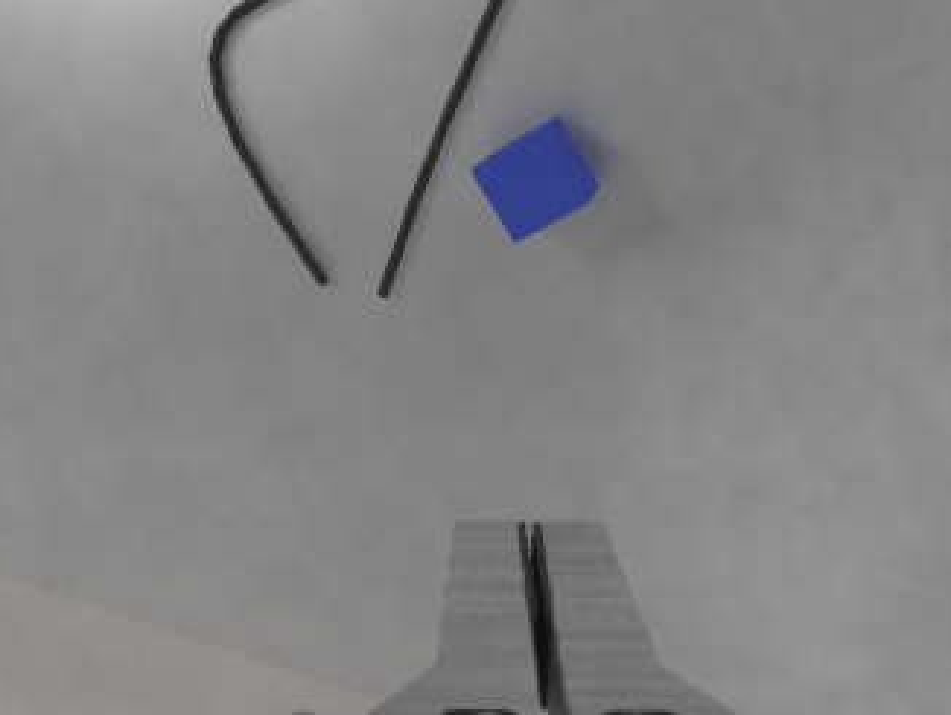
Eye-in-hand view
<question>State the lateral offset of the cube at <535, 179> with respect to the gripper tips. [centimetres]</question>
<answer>I'd say 3cm to the right.</answer>
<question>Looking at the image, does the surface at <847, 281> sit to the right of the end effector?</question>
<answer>yep</answer>
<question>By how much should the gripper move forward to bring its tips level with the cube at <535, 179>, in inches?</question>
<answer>10in in the pointing direction.</answer>
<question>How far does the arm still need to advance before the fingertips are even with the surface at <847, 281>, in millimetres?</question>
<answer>251mm.</answer>
